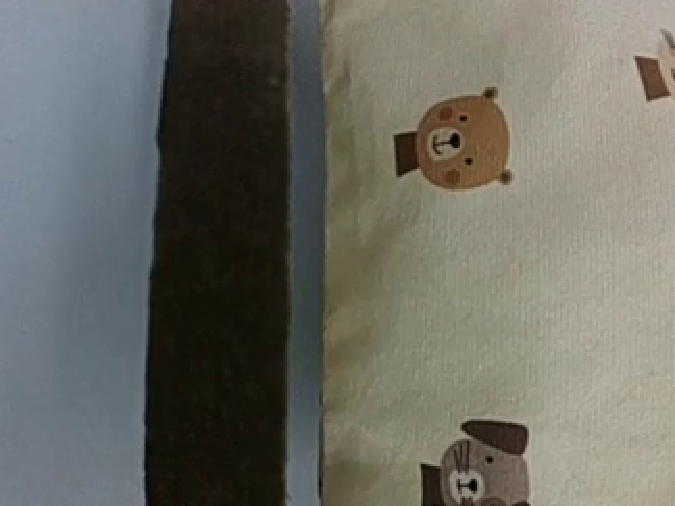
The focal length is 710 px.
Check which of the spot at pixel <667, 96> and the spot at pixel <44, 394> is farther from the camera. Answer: spot at pixel <44, 394>
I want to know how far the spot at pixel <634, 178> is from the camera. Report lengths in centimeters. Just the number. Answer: 16.1
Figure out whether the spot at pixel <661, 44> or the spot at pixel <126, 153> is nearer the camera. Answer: spot at pixel <661, 44>
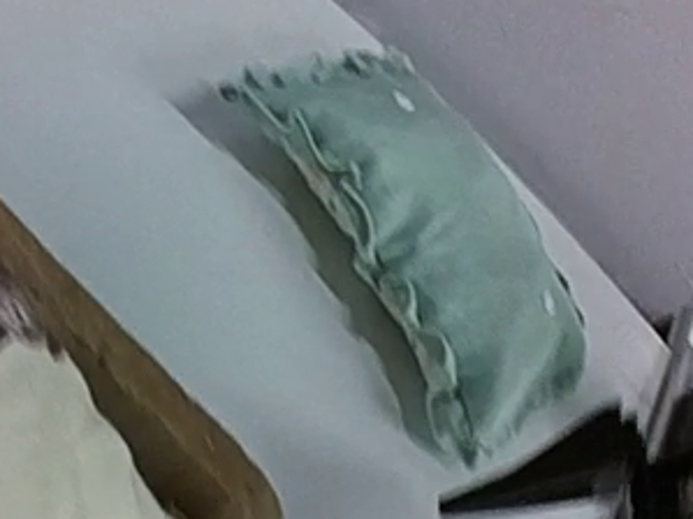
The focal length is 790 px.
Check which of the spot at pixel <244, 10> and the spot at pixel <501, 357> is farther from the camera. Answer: spot at pixel <244, 10>
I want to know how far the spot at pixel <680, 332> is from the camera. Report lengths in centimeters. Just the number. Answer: 62.4
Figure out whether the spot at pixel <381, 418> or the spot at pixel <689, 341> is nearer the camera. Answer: spot at pixel <381, 418>
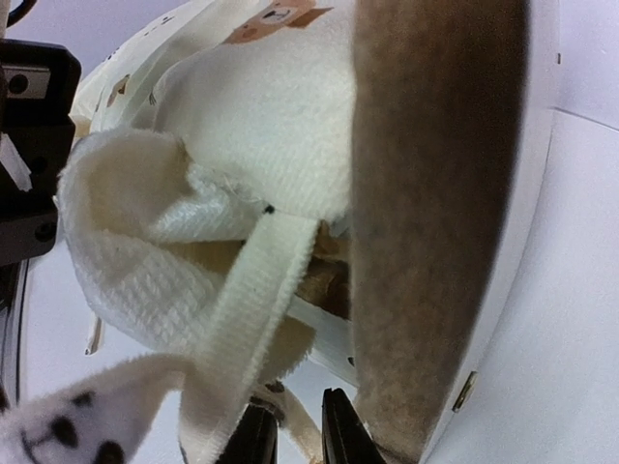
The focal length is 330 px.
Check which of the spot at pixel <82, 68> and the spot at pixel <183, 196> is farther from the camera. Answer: spot at pixel <82, 68>
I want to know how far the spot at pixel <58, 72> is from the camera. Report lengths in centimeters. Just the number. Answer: 7.2
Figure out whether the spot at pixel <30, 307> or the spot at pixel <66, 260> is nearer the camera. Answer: spot at pixel <30, 307>
